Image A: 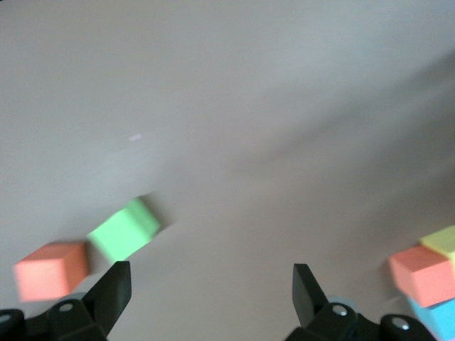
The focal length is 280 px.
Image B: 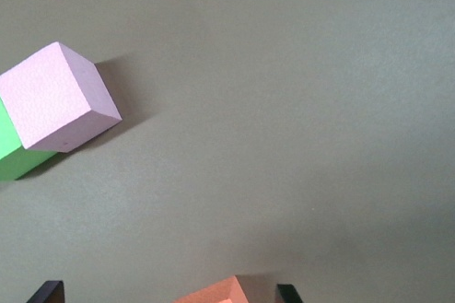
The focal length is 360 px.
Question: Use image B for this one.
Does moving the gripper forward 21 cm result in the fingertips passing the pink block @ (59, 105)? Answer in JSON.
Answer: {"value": true}

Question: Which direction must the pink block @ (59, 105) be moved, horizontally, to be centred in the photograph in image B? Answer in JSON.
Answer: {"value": "right"}

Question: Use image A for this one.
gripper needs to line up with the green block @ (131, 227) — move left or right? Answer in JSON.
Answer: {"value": "left"}

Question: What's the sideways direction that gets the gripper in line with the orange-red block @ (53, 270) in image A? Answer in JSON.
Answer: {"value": "left"}

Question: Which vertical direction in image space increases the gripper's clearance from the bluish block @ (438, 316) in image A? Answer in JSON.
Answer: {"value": "up"}

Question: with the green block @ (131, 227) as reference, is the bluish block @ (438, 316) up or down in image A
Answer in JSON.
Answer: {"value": "down"}

